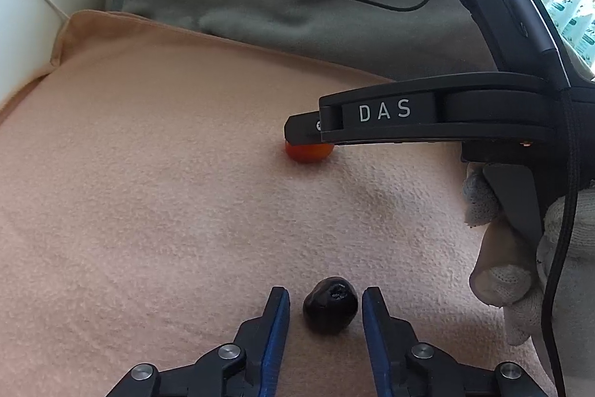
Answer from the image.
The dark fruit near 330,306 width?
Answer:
2.7 centimetres
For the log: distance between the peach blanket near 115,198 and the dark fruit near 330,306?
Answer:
12.1 centimetres
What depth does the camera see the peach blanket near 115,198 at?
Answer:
12.5 centimetres
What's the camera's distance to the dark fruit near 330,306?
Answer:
11.4 centimetres
